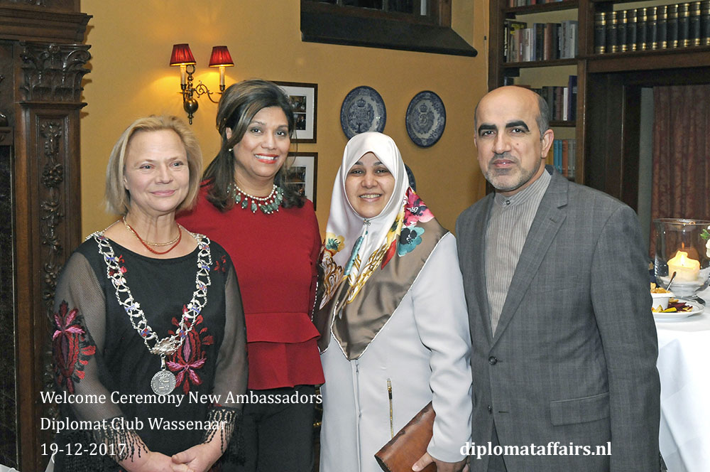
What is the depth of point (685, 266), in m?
2.523
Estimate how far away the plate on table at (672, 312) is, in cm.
230.1
